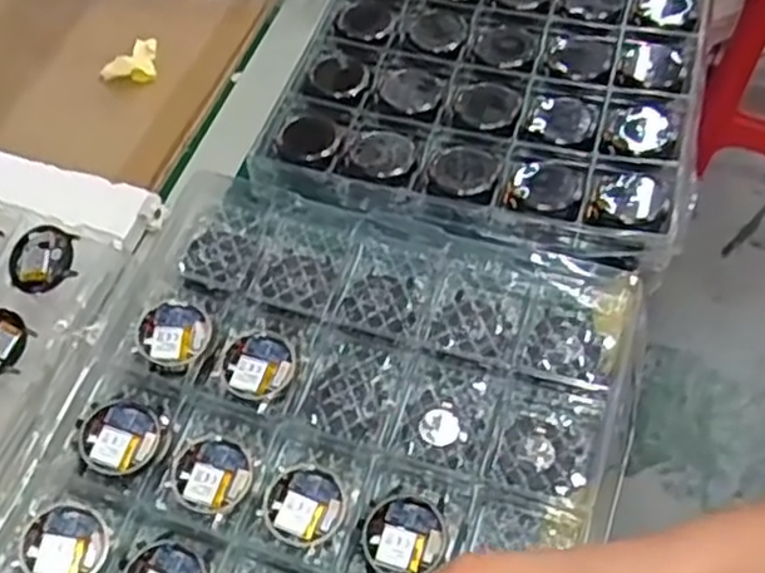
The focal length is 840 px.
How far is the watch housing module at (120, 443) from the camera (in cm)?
48.5
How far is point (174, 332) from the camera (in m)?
0.51
